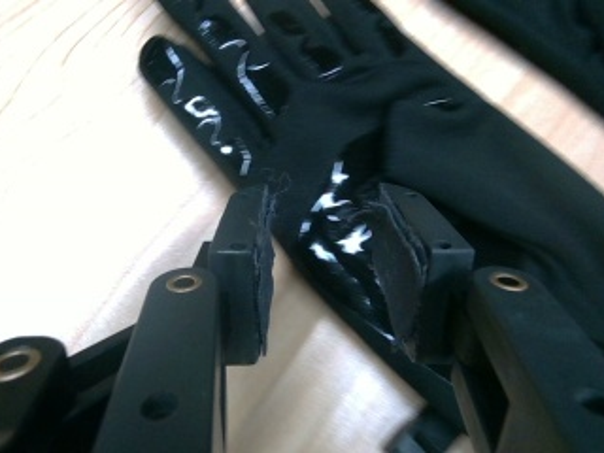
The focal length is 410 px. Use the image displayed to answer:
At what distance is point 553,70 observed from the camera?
6.70 inches

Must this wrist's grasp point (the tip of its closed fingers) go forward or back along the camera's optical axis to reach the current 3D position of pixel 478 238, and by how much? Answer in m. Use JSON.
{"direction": "forward", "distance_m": 0.019}

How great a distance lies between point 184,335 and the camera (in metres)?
0.061

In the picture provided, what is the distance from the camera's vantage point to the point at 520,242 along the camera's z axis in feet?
0.430

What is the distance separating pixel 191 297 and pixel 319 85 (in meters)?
0.093

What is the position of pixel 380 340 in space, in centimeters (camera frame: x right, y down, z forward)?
(2.3, 3.3, 11.8)

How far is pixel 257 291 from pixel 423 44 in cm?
13.6

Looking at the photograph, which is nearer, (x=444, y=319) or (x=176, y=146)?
(x=444, y=319)

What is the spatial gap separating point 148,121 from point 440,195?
97mm

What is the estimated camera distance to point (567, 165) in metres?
0.149

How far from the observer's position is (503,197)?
136mm

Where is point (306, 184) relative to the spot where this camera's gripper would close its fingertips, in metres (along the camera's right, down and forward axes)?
(-0.007, -0.019, 0.006)

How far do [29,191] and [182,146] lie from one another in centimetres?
4.6

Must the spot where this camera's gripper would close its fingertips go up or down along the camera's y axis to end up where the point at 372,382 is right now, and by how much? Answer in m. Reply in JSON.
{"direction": "down", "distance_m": 0.039}

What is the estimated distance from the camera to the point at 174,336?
2.40 inches

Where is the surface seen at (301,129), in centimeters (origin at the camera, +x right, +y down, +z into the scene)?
(0.0, -3.0, 12.6)

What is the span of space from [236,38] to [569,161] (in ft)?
0.432

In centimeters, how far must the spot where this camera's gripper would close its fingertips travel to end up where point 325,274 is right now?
0.8

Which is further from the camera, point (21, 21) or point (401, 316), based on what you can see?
point (21, 21)

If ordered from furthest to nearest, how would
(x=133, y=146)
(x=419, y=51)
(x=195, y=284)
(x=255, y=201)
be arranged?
(x=419, y=51) > (x=133, y=146) > (x=255, y=201) > (x=195, y=284)

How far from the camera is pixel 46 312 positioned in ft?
0.357

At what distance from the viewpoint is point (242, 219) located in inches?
3.36

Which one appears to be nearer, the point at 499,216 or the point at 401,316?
the point at 401,316

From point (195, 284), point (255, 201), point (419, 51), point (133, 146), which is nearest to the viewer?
point (195, 284)

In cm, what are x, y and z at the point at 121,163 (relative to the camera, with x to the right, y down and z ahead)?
(-5.6, -2.0, 12.6)

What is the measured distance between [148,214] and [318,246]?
5.3 cm

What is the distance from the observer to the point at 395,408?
11.9 centimetres
